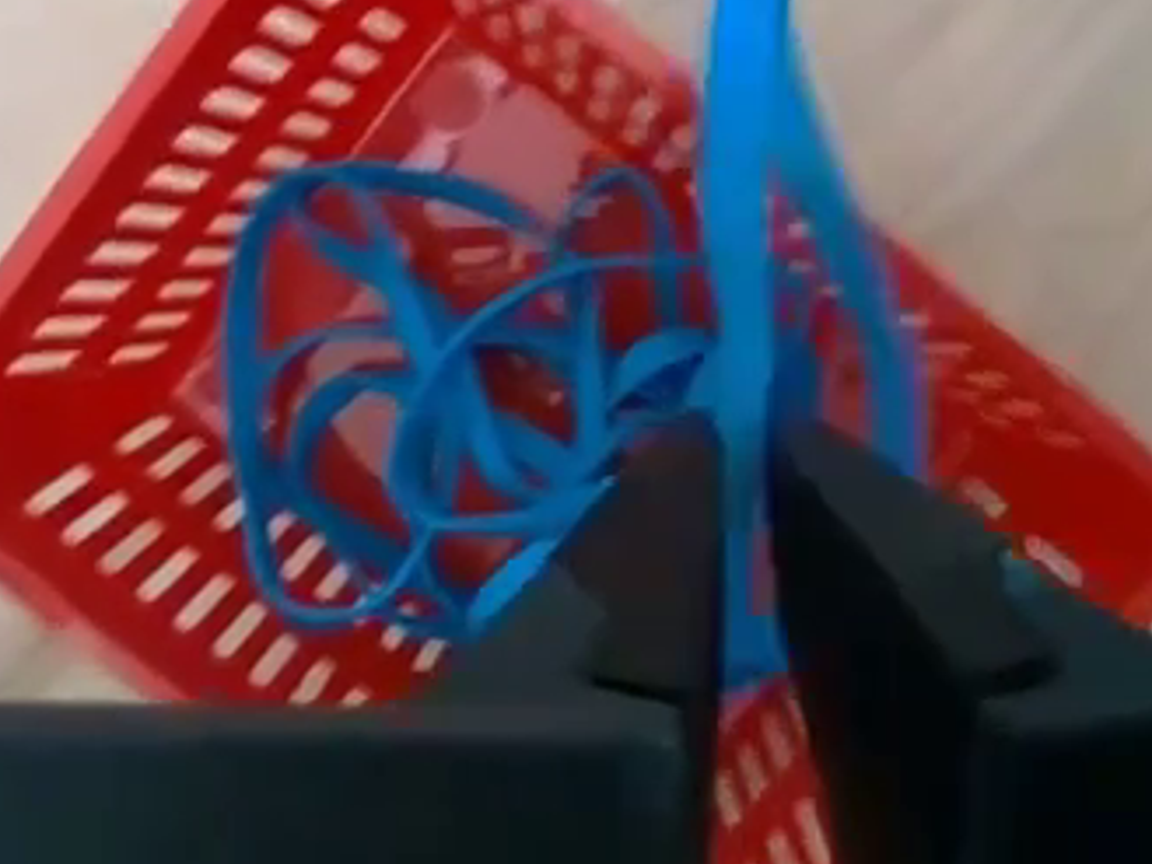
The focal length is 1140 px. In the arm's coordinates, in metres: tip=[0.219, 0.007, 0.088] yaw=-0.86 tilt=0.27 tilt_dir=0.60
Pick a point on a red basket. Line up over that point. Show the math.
Red basket: at (99, 302)
Spot straight below the gripper: (676, 352)
Error right in the picture: about -0.089 m
Error up in the picture: about 0.011 m
Picture right, in the arm's axes = (cos(yaw), sin(yaw)) = (cos(-0.86), sin(-0.86)) = (0.652, -0.758)
Picture up, in the arm's axes = (-sin(yaw), cos(yaw)) = (0.758, 0.652)
Move = error right * picture right + error up * picture up = -0.089 * (0.652, -0.758) + 0.011 * (0.758, 0.652) = (-0.050, 0.075) m
New position = tip + move = (0.219, 0.007) + (-0.050, 0.075) = (0.169, 0.082) m
Length of the move = sqrt((-0.050)^2 + 0.075^2) = 0.090 m
Already lined up (within 0.02 m)? 0.090 >= 0.02, so no
